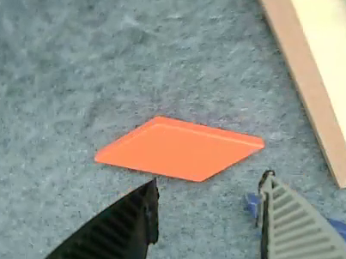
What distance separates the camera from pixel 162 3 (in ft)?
0.51

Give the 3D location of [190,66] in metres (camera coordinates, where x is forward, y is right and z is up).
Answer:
(0.165, 0.007, 0.027)

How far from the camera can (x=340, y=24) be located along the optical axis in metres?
0.15

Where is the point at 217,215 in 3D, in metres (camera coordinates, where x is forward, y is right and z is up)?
(0.195, 0.023, -0.044)

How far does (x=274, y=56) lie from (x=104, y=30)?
2.80 inches

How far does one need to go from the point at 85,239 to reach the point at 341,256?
0.06 m

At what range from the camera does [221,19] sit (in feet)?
0.52

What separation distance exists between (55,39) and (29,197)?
0.266ft

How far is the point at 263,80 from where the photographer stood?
16.6 centimetres

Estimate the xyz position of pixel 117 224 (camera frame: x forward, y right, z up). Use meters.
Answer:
(0.106, -0.015, -0.026)

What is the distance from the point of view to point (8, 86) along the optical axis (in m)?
0.17

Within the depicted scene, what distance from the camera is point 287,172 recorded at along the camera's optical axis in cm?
18.4

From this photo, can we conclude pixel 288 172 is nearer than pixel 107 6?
No

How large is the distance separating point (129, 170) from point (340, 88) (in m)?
0.10

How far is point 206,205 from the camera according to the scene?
19.2 cm

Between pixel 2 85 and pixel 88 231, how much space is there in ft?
0.32

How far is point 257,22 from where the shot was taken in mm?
157

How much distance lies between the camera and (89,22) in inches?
6.25

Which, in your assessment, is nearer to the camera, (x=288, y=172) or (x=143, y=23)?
(x=143, y=23)

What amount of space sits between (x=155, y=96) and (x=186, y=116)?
16 millimetres

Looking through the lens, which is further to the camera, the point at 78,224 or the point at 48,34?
the point at 78,224
